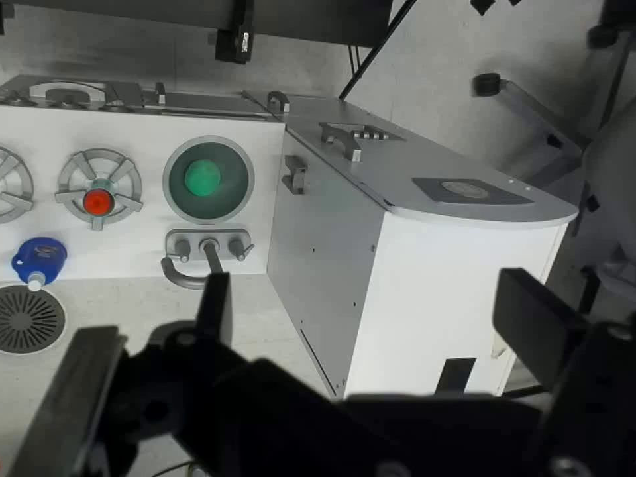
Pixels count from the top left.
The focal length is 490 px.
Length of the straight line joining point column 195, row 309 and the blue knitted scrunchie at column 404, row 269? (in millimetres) Not in frame
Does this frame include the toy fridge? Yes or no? Yes
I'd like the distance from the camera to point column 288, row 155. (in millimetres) About 842 mm
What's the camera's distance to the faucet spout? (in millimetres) About 750 mm
